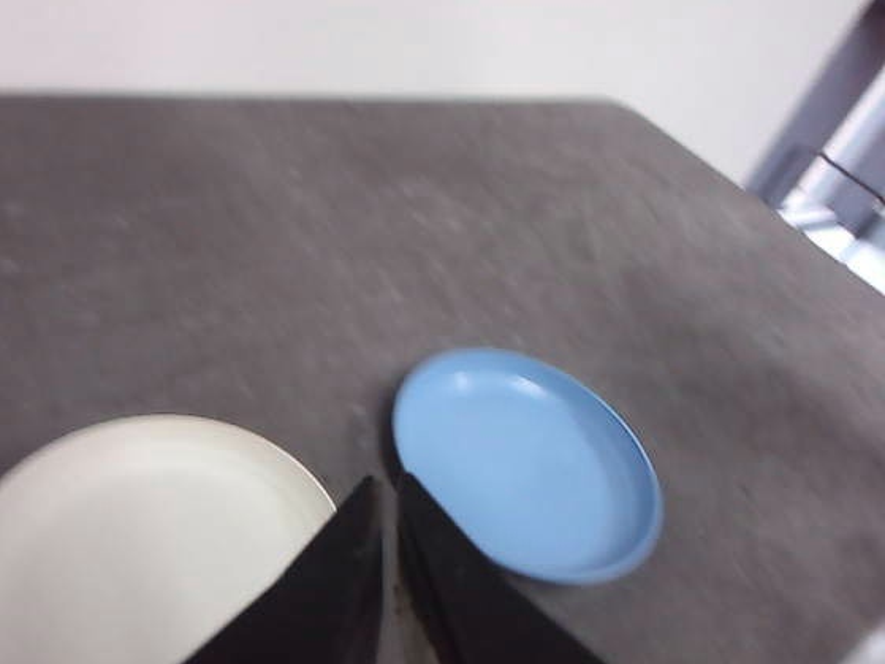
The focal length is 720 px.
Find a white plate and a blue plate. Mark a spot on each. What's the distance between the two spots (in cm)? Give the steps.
White plate: at (125, 553), depth ≈ 40.4 cm
Blue plate: at (529, 460), depth ≈ 53.4 cm
Offset in the image plane ≈ 25.3 cm
Depth offset = 53.4 − 40.4 = 13.0 cm
Distance = √(offset in the image plane² + depth offset²) = √(25.3² + 13.0²) = 28.4 cm
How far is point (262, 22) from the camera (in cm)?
79.1
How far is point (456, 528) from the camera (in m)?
0.102
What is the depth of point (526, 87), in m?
1.073
